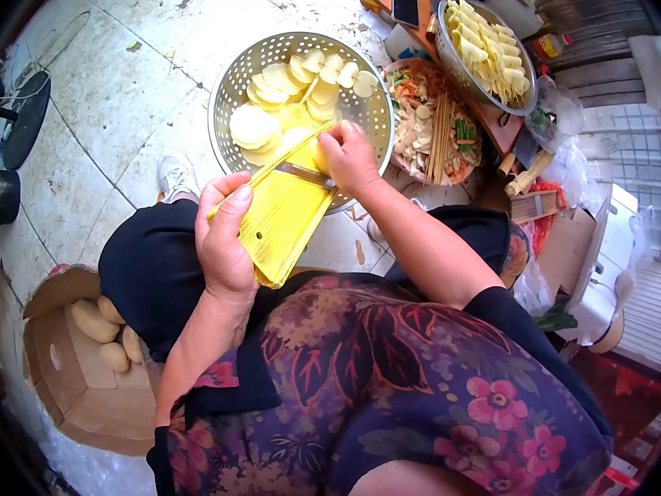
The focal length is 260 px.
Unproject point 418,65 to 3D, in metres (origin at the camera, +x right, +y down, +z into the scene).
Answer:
(0.249, -0.519, 0.558)

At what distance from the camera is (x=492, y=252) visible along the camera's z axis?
0.347 m

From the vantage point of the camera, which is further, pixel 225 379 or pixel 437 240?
pixel 437 240

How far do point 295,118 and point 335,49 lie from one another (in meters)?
0.159

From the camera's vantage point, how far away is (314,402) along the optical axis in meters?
0.176

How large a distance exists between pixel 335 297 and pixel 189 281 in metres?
0.151

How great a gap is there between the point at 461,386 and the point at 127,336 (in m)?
0.725

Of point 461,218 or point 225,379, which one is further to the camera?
point 461,218

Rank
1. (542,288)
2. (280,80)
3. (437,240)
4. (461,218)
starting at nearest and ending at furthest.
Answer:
(437,240), (280,80), (461,218), (542,288)

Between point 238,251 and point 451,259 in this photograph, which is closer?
point 238,251

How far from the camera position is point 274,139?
418 mm

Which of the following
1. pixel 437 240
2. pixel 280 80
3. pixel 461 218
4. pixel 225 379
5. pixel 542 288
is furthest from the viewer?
pixel 542 288

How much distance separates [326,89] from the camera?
1.368 ft

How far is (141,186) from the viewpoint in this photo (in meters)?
0.578

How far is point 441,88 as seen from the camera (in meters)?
0.561

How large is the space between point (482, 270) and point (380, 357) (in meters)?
0.175

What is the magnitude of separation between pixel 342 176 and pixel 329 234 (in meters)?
0.429

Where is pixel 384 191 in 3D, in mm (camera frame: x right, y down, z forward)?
(71, -75, 326)

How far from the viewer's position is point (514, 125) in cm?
57.1

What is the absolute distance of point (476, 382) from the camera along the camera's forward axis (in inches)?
4.88

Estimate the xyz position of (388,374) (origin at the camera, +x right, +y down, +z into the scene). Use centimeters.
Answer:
(4.0, 8.9, 15.9)

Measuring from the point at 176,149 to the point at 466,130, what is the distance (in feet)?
2.708

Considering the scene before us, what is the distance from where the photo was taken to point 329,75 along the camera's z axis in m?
0.388
